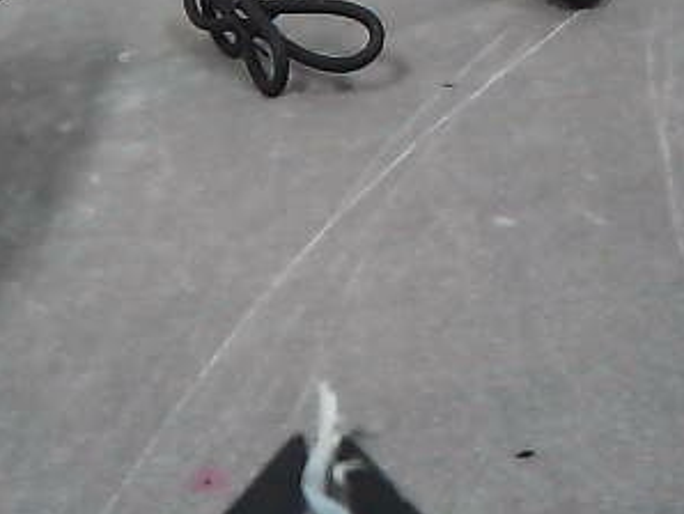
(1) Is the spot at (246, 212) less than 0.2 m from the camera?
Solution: No
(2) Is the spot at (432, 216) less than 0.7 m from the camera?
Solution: Yes
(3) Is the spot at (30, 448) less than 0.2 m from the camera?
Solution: No
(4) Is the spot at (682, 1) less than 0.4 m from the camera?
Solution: No
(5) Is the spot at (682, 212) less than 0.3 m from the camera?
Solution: No
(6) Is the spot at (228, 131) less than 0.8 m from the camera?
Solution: Yes
